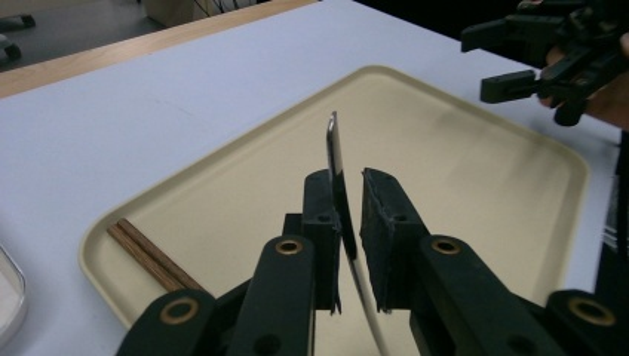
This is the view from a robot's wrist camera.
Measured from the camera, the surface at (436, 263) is 0.065 meters away.
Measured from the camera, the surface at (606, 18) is 0.265 meters away.
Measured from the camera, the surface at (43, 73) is 0.379 meters away.
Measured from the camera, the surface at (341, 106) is 0.359 meters away.
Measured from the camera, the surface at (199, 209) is 0.242 meters away.
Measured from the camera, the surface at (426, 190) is 0.284 meters away.
